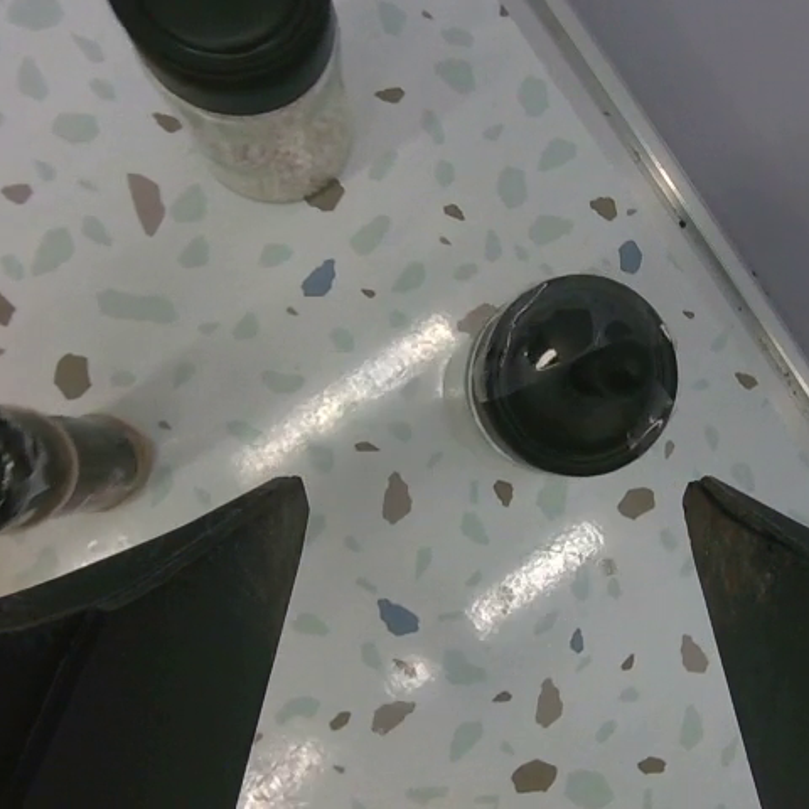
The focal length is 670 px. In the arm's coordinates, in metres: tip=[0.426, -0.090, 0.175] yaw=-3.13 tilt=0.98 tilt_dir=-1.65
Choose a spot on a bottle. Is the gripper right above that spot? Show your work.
Bottle: at (246, 68)
Going straight down, the gripper lands at: (448, 487)
Gap right in the image ≈ -0.067 m
Gap up in the image ≈ 0.122 m
Image right, in the arm's axes = (cos(yaw), sin(yaw)) = (cos(-3.13), sin(-3.13)) = (-1.000, -0.012)
Image up, in the arm's axes = (-sin(yaw), cos(yaw)) = (0.012, -1.000)
Move = gap right × image right + gap up × image up = -0.067 × (-1.000, -0.012) + 0.122 × (0.012, -1.000) = (0.068, -0.121) m
Target = tip + move = (0.426, -0.090) + (0.068, -0.121) = (0.494, -0.211) m
Length of the move = √(0.068² + (-0.121)²) = 0.139 m
Lined up (within 0.02 m)? 0.139 ≥ 0.02, so no
